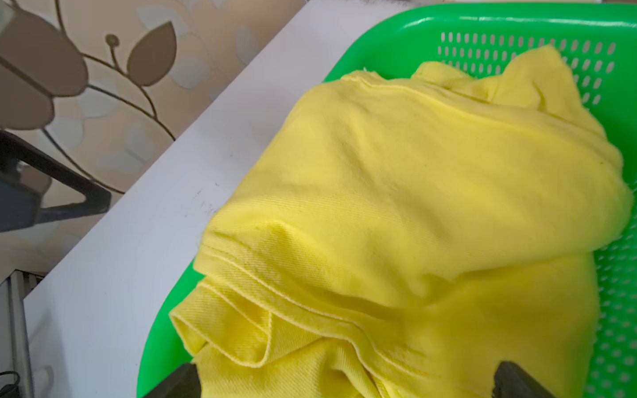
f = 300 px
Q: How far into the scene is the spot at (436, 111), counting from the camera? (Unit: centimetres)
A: Approximately 20.3 centimetres.
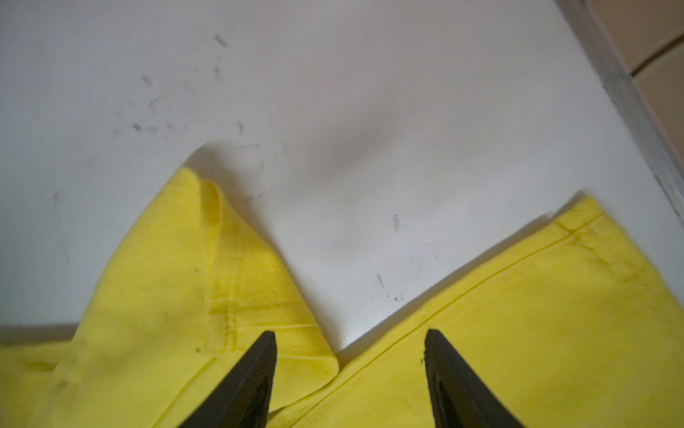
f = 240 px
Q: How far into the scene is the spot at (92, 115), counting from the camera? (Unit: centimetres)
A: Approximately 20.4 centimetres.
